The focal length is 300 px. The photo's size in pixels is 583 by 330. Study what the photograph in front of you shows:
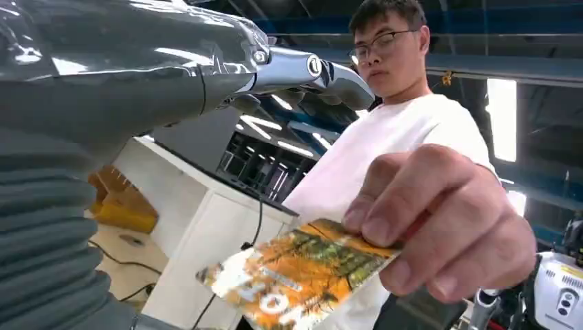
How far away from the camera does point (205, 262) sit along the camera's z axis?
0.491 metres

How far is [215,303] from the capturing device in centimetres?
52.6
